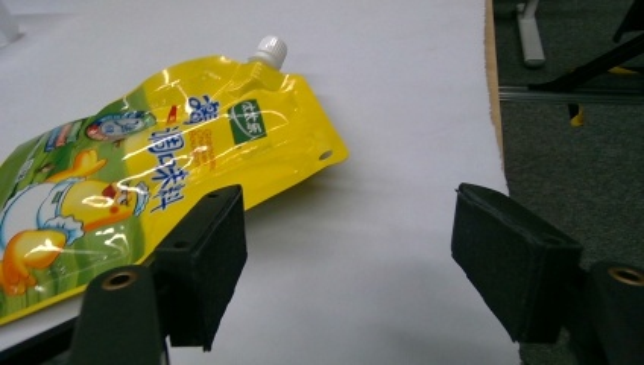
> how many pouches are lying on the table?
just one
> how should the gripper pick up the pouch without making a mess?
grip it gently around the body and avoid squeezing hard, since the contents could be pushed out.
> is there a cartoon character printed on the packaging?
yes, there is
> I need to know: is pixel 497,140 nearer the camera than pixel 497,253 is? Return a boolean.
False
